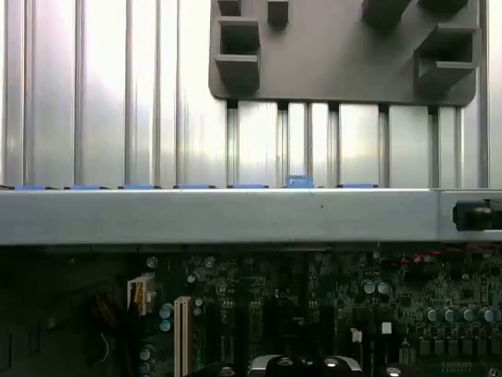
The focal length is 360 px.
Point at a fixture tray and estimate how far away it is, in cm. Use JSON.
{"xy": [335, 64], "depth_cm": 28.2}
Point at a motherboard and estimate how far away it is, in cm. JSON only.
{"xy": [409, 304], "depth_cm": 26.2}
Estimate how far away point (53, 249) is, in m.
0.164
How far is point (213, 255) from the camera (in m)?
0.262
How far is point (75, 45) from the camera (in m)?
0.280
